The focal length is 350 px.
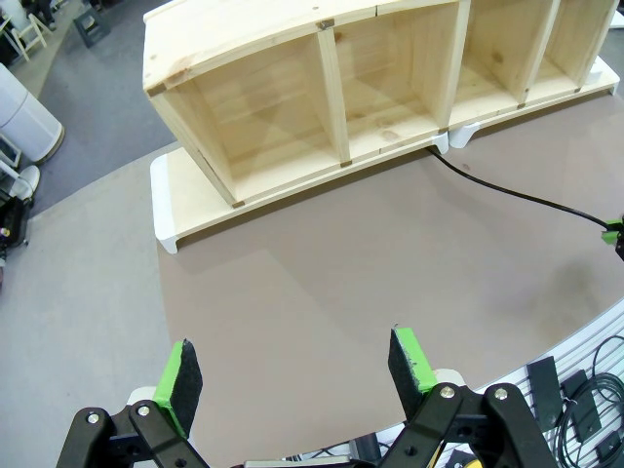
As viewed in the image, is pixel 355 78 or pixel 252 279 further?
pixel 355 78

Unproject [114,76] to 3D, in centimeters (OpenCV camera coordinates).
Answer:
(-153.6, -126.7, 225.4)

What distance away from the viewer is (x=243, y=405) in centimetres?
51.0

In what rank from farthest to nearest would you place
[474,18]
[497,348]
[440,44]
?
[474,18] > [497,348] > [440,44]

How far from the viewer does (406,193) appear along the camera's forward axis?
60.2 centimetres

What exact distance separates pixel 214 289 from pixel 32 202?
227.2 cm

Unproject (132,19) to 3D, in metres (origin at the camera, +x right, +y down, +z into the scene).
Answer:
(-1.721, -2.101, 2.617)

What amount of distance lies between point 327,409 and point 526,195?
498 millimetres

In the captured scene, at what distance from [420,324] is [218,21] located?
0.503m

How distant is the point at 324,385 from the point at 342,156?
35.9 centimetres

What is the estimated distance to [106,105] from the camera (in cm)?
212.0

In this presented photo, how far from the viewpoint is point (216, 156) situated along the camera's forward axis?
1.757 feet

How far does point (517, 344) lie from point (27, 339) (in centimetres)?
231.2

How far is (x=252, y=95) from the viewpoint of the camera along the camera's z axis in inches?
23.91

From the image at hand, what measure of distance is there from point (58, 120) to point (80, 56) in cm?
91.2

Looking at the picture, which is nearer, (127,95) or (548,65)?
(548,65)

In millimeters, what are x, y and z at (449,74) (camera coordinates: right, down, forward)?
(203, -241, 453)

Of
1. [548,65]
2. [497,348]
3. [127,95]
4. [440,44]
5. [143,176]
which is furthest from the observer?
[127,95]

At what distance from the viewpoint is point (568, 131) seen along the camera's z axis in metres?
0.596

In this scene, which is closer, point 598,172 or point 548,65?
point 598,172

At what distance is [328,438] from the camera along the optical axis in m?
0.469

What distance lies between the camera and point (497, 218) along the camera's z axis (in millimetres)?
554

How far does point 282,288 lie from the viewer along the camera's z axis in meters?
0.575
